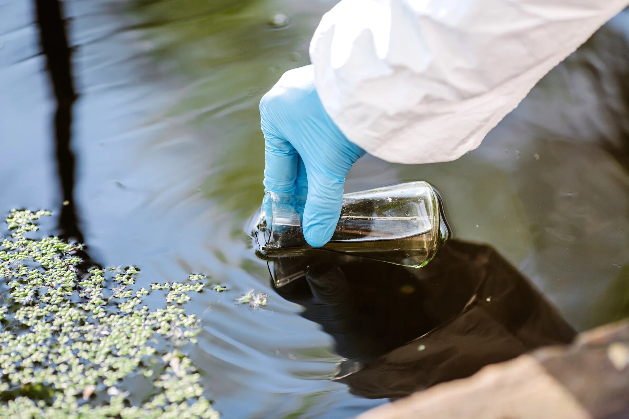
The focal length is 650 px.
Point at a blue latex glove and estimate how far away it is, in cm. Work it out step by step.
Pixel: (305, 152)
Edge pixels: (286, 71), (328, 240)
Apparent span = √((328 - 286)² + (240 - 71)²) = 174 px
Real span ≈ 11.1 cm
Depth = focal length · real span / apparent span = 650 · 11.1 / 174 = 41.5 cm
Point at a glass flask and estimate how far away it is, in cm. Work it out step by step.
Pixel: (358, 225)
Edge pixels: (247, 228), (445, 223)
Apparent span = √((445 - 247)² + (228 - 223)²) = 198 px
Real span ≈ 13.5 cm
Depth = focal length · real span / apparent span = 650 · 13.5 / 198 = 44.3 cm
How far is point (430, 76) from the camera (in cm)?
34.9
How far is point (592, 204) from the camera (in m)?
0.468
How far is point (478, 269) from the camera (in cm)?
43.2
